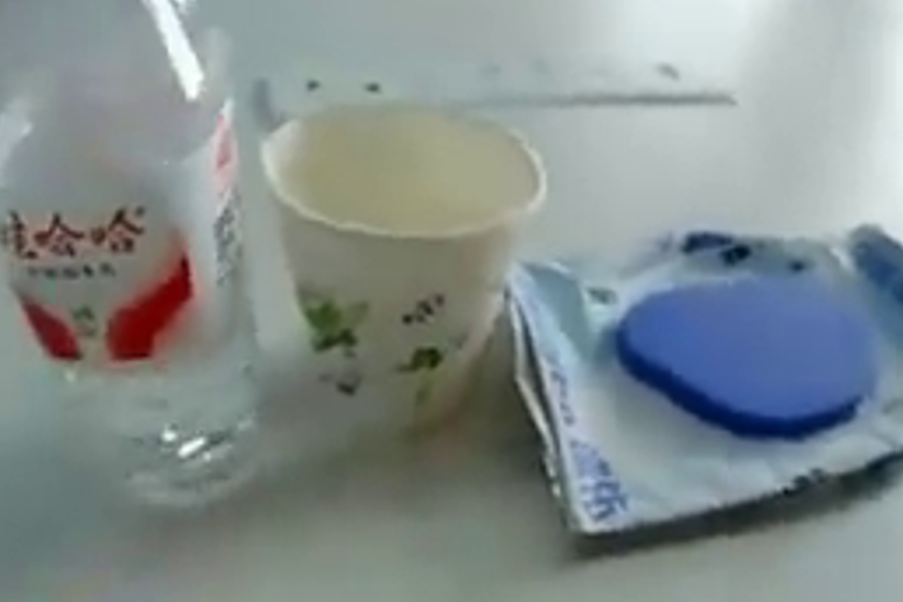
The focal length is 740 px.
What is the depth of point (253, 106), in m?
0.374
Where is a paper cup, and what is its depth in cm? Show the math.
Pixel: (404, 201)
Edges: (326, 380), (426, 111)
Apparent size = sqrt((426 - 326)^2 + (380 - 111)^2) = 287 px
True size: about 8.5 cm
Depth = focal length * true size / apparent size = 740 * 8.5 / 287 = 21.9 cm
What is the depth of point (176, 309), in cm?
14.9
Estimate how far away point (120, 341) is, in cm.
14.9
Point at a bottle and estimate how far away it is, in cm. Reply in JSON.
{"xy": [99, 120], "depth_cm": 11.8}
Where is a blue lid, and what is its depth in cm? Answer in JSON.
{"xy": [768, 358], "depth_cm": 25.0}
